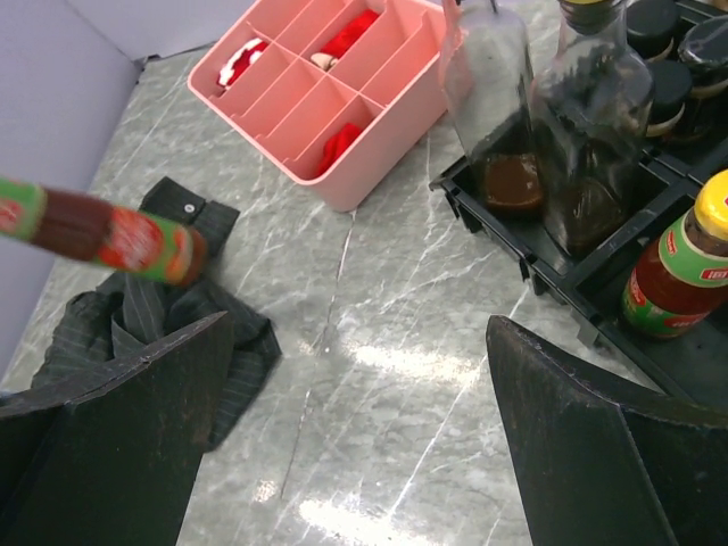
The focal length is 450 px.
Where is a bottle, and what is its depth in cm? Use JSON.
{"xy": [76, 226], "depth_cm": 30.6}
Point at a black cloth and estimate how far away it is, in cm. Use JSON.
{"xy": [107, 323], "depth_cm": 45.9}
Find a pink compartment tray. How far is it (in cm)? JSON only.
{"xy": [312, 99], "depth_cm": 51.9}
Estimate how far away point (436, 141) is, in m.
0.504
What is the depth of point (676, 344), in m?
0.349
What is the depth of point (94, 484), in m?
0.079
